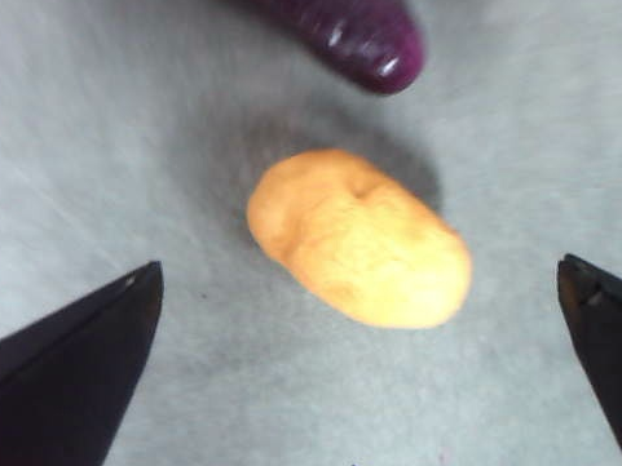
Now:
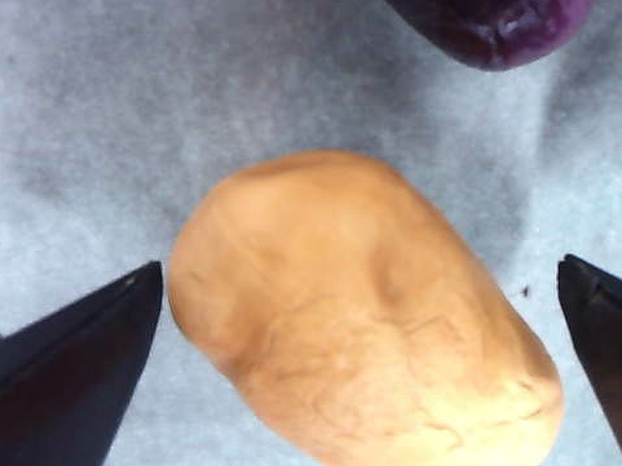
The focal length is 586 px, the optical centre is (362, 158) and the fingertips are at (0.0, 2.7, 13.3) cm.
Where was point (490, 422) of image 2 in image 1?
[424, 255]
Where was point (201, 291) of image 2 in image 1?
[267, 212]
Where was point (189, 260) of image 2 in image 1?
[259, 199]
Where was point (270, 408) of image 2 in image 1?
[310, 265]
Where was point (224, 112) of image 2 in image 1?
[259, 150]
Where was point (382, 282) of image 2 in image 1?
[352, 187]
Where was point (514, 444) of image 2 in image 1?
[439, 267]
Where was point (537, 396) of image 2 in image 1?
[446, 241]
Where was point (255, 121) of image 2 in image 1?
[276, 152]
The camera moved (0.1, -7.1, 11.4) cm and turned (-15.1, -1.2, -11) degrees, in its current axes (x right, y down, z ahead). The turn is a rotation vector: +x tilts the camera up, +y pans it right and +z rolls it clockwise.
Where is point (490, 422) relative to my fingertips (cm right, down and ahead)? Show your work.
In image 1: (424, 255)
Lens distortion: small
Without the rotation = (424, 255) rotated by (15.1, 1.2, 11) degrees = (431, 112)
Disparity in y = 112 − 422 = -310 px
Pixels from centre = 112 − 158 = -46 px
Depth = (focal length × move down − pixels from centre × move ahead) ÷ disparity = (586 × (-7.1) − (-46) × 11.4) ÷ (-310) = (-4160.6 − (-524.4)) ÷ (-310) = -3636.2 ÷ (-310) = 11.7 cm
Right of the camera = (x − centre x) × depth ÷ focal length = (490 − 362) × 11.7 ÷ 586 = 2.6 cm
Down from the camera = (y − centre y) × depth ÷ focal length = (422 − 158) × 11.7 ÷ 586 = 5.3 cm
Offset = (right, down, depth) − fingertips = (2.6, 5.3, 11.7) − (0.0, 2.7, 13.3) = (2.6, 2.6, -1.6) cm
Between the fingers? no
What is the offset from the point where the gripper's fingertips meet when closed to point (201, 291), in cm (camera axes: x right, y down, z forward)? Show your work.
In image 1: (267, 212)
Lens distortion: small
Without the rotation = (267, 212) rotated by (15.1, 1.2, 11) degrees = (285, 39)
Disparity in y = 39 − 291 = -252 px
Pixels from centre = 39 − 158 = -119 px
Depth = (focal length × move down − pixels from centre × move ahead) ÷ disparity = (586 × (-7.1) − (-119) × 11.4) ÷ (-252) = (-4160.6 − (-1356.6)) ÷ (-252) = -2804 ÷ (-252) = 11.1 cm
Right of the camera = (x − centre x) × depth ÷ focal length = (201 − 362) × 11.1 ÷ 586 = -3.0 cm
Down from the camera = (y − centre y) × depth ÷ focal length = (291 − 158) × 11.1 ÷ 586 = 2.5 cm
Offset = (right, down, depth) − fingertips = (-3.0, 2.5, 11.1) − (0.0, 2.7, 13.3) = (-3.0, -0.2, -2.2) cm
Between the fingers? maybe
